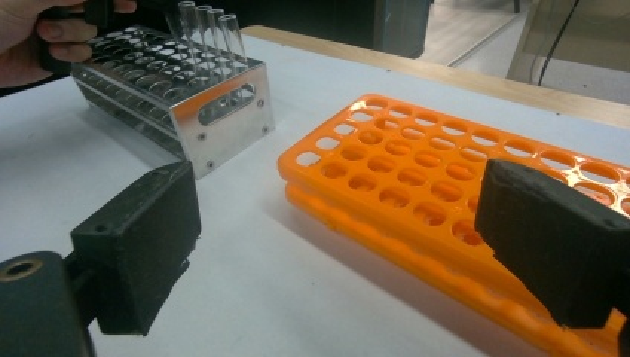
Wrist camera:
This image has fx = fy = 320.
Let's figure out how wide the metal test-tube rack located at (x=184, y=91) is.
It's about 10.6 cm across.

Compare the depth of the metal test-tube rack located at (x=184, y=91) and the orange rack located at (x=381, y=173). Which is farther?
Farther: the metal test-tube rack

